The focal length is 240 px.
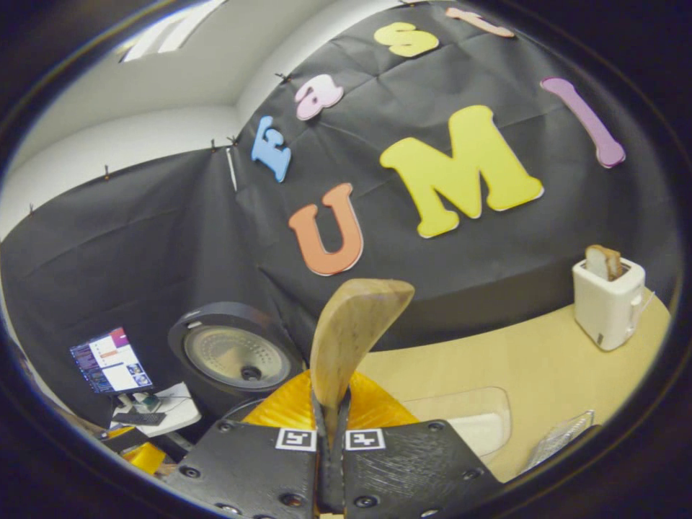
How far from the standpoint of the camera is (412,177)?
591mm

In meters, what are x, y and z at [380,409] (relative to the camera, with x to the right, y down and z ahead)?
(0.017, 0.075, 0.085)

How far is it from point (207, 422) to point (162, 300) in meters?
0.69

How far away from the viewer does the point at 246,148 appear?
106.6 centimetres

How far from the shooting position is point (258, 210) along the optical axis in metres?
1.06

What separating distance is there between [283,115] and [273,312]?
1.08 meters

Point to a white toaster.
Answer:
[606,295]

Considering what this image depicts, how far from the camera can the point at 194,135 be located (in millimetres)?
1171

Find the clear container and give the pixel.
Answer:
(468, 418)

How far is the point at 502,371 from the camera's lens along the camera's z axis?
1.279 ft

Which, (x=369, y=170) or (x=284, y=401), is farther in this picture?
(x=369, y=170)

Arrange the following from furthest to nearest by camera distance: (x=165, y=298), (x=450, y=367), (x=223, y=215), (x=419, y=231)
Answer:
(x=223, y=215), (x=165, y=298), (x=419, y=231), (x=450, y=367)

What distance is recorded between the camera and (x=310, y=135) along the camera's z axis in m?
0.79

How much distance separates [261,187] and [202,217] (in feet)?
1.20

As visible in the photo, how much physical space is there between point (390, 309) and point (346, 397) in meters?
0.05

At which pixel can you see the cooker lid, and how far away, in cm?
[233,353], 34.2 cm

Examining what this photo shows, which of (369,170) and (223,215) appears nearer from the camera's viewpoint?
(369,170)

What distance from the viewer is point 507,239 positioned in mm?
480

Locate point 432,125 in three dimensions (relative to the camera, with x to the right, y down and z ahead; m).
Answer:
(0.232, -0.403, 0.497)

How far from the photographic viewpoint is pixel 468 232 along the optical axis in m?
0.54
